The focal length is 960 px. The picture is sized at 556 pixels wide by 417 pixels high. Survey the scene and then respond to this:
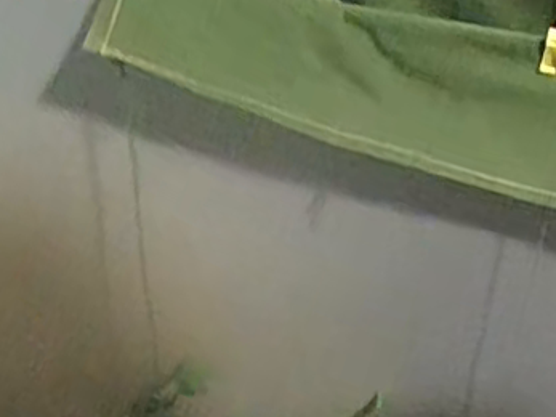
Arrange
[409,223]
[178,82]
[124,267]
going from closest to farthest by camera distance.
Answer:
[178,82], [409,223], [124,267]

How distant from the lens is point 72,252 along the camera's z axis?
629 millimetres

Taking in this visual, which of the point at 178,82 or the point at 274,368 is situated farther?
the point at 274,368

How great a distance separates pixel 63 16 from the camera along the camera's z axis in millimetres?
510

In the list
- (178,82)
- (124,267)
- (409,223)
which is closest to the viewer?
(178,82)

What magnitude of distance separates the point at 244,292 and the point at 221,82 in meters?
0.179

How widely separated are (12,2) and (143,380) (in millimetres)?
284

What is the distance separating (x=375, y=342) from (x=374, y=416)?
0.061 metres

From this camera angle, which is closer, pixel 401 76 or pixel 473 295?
pixel 401 76

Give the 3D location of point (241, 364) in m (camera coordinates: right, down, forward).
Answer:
(-0.024, 0.106, 0.653)

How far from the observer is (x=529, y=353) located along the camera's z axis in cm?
59.6

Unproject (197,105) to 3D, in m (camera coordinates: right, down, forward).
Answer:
(-0.041, -0.053, 0.496)

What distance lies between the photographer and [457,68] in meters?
0.478

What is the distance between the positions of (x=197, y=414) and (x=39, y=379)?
0.378 feet

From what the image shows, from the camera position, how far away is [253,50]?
19.23 inches

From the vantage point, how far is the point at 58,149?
57.8 cm

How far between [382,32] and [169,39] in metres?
0.107

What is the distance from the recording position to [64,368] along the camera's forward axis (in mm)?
683

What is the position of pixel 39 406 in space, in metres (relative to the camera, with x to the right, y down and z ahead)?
(-0.172, 0.143, 0.710)

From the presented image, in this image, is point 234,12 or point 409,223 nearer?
point 234,12

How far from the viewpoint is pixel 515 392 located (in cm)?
61.4

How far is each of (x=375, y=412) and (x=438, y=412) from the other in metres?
0.042

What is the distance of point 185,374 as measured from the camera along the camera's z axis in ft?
2.182
